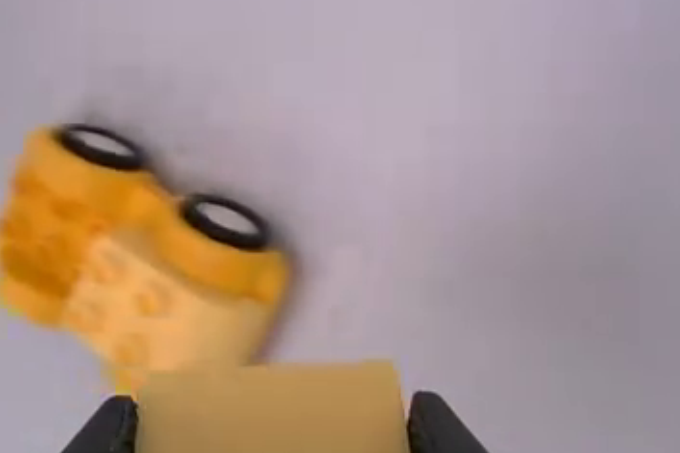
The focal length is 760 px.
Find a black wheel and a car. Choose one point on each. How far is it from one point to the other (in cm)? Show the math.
Black wheel: at (224, 220), depth ≈ 21.3 cm
Car: at (168, 280), depth ≈ 19.7 cm
Difference in the image plane ≈ 2.0 cm
Depth difference = 21.3 − 19.7 = 1.6 cm
Straight-line distance = √(difference in the image plane² + depth difference²) = √(2.0² + 1.6²) = 2.6 cm
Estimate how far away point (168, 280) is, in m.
0.20
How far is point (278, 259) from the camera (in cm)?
21.0
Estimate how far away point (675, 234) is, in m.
0.18
